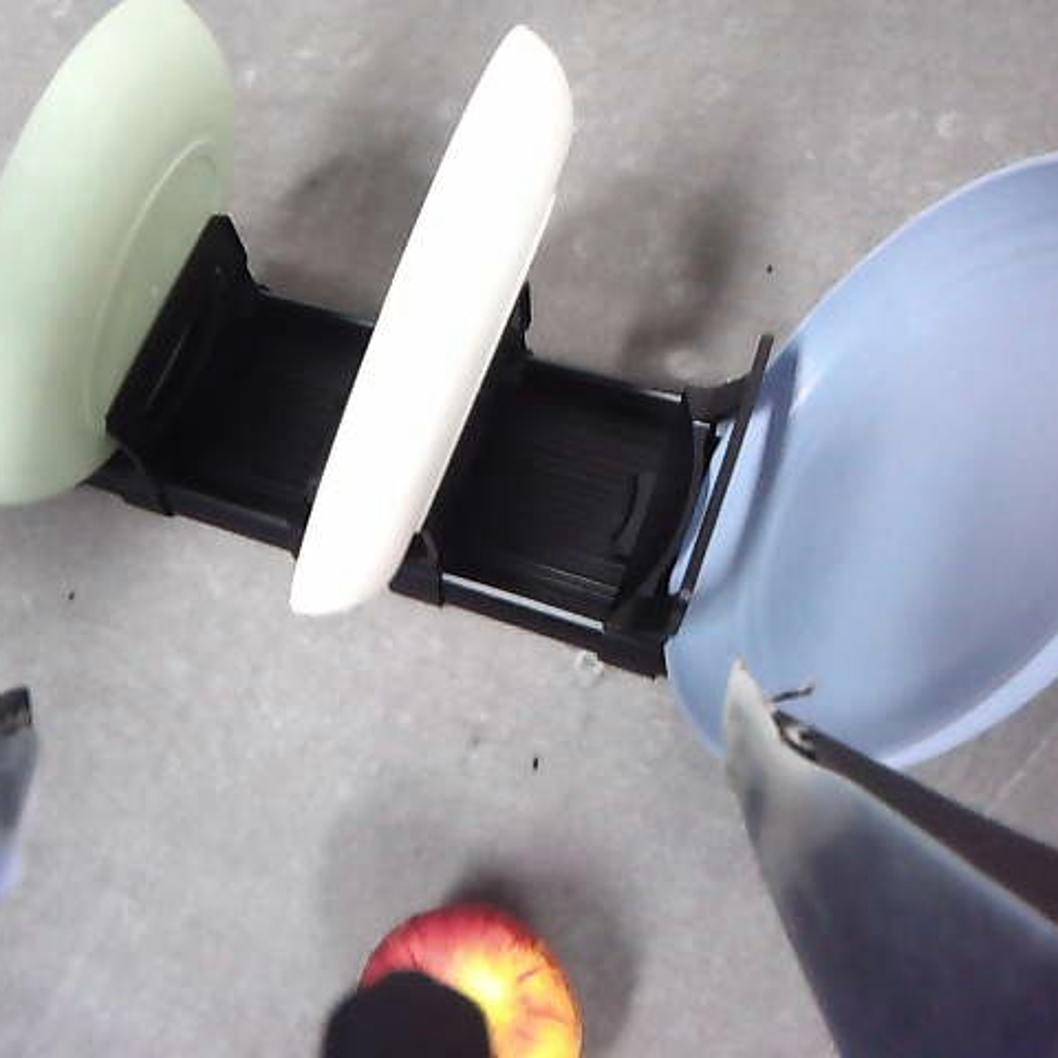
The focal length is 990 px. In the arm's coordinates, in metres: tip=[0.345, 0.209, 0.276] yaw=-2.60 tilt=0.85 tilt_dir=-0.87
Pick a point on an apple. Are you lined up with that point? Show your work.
Apple: at (508, 973)
Spot straight below the gripper: (507, 913)
Gap right in the image ≈ 0.002 m
Gap up in the image ≈ -0.022 m
Image right, in the arm's axes = (cos(yaw), sin(yaw)) = (cos(-2.60), sin(-2.60)) = (-0.857, -0.516)
Image up, in the arm's axes = (-sin(yaw), cos(yaw)) = (0.516, -0.857)
Move = gap right * image right + gap up * image up = 0.002 * (-0.857, -0.516) + (-0.022) * (0.516, -0.857) = (-0.013, 0.018) m
Goal = tip + move = (0.345, 0.209) + (-0.013, 0.018) = (0.332, 0.227) m
Distance to move = sqrt((-0.013)^2 + 0.018^2) = 0.022 m
Lined up (within 0.02 m)? 0.022 >= 0.02, so no
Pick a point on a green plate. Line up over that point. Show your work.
Green plate: at (87, 243)
Spot straight below the gripper: (507, 913)
Gap right in the image ≈ -0.113 m
Gap up in the image ≈ 0.179 m
Image right, in the arm's axes = (cos(yaw), sin(yaw)) = (cos(-2.60), sin(-2.60)) = (-0.857, -0.516)
Image up, in the arm's axes = (-sin(yaw), cos(yaw)) = (0.516, -0.857)
Move = gap right * image right + gap up * image up = -0.113 * (-0.857, -0.516) + 0.179 * (0.516, -0.857) = (0.189, -0.095) m
Goal = tip + move = (0.345, 0.209) + (0.189, -0.095) = (0.534, 0.114) m
Distance to move = sqrt(0.189^2 + (-0.095)^2) = 0.212 m
Lined up to begin with (within 0.02 m)? 0.212 >= 0.02, so no
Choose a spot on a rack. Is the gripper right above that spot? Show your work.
Rack: at (263, 417)
Spot straight below the gripper: (507, 913)
Gap right in the image ≈ -0.100 m
Gap up in the image ≈ 0.206 m
Image right, in the arm's axes = (cos(yaw), sin(yaw)) = (cos(-2.60), sin(-2.60)) = (-0.857, -0.516)
Image up, in the arm's axes = (-sin(yaw), cos(yaw)) = (0.516, -0.857)
Move = gap right * image right + gap up * image up = -0.100 * (-0.857, -0.516) + 0.206 * (0.516, -0.857) = (0.192, -0.125) m
Goal = tip + move = (0.345, 0.209) + (0.192, -0.125) = (0.537, 0.084) m
Distance to move = sqrt(0.192^2 + (-0.125)^2) = 0.229 m
Lined up (within 0.02 m)? 0.229 >= 0.02, so no
